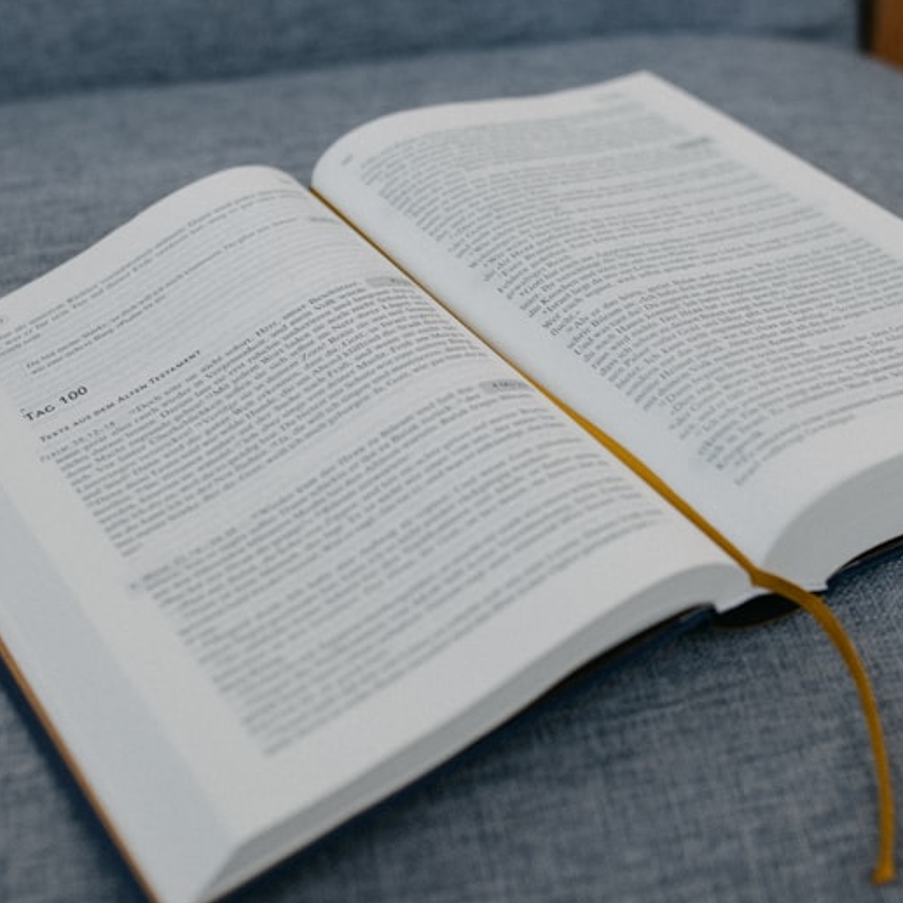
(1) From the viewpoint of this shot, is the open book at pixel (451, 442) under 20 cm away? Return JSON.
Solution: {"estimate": false}
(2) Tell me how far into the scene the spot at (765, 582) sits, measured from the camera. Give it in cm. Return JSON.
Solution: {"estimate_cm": 37.8}
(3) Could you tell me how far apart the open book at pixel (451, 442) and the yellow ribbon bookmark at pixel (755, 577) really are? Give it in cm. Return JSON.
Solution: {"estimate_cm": 7.4}
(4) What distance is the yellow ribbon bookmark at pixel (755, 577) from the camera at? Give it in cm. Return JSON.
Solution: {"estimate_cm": 37.8}
